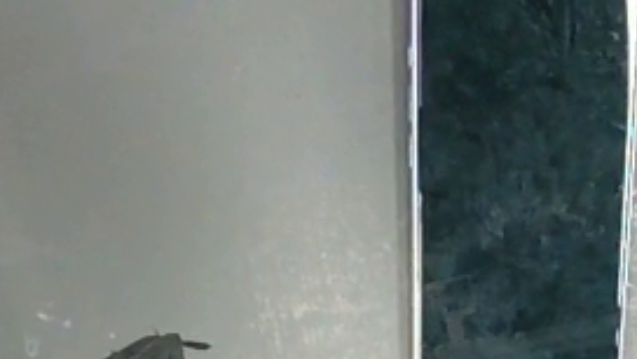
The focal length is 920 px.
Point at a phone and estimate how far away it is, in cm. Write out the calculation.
Position in the image: (525, 38)
Endpoints: (410, 169), (630, 174)
Apparent size = √((630 - 410)² + (174 - 169)²) = 220 px
True size ≈ 7.0 cm
Depth = focal length · true size / apparent size = 920 · 7.0 / 220 = 29.3 cm
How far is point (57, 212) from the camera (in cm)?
26.9
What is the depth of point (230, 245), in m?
0.281
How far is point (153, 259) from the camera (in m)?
0.277
